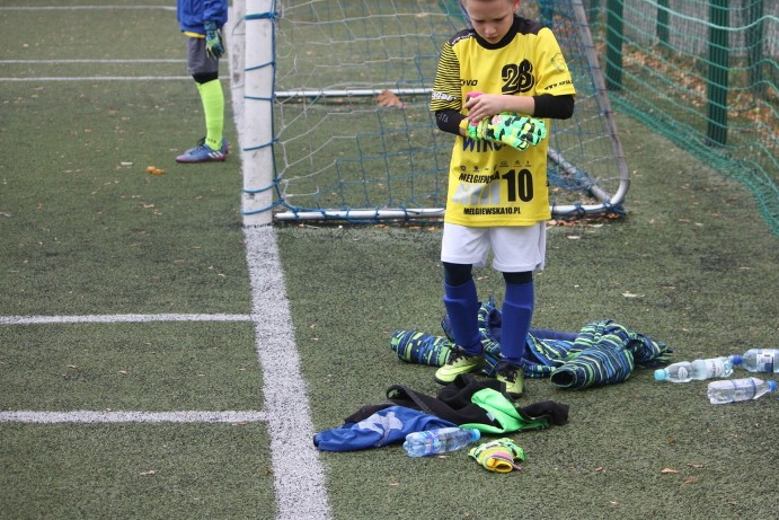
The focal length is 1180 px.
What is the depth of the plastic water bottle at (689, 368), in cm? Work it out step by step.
Opposite edges: (653, 375), (734, 366)
True size ≈ 32.6 cm
Size in pixels = √((734 − 653)² + (375 − 366)²) = 81 px
Distance = focal length × true size / size in pixels = 1180 × 32.6 / 81 = 474.9 cm
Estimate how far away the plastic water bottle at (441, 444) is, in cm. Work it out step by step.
Opposite edges: (402, 447), (480, 436)
True size ≈ 27.2 cm
Size in pixels = √((480 − 402)² + (447 − 436)²) = 79 px
Distance = focal length × true size / size in pixels = 1180 × 27.2 / 79 = 406.3 cm
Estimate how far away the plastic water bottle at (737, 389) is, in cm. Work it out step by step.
Opposite edges: (706, 394), (776, 385)
True size ≈ 26.9 cm
Size in pixels = √((776 − 706)² + (394 − 385)²) = 71 px
Distance = focal length × true size / size in pixels = 1180 × 26.9 / 71 = 447.1 cm
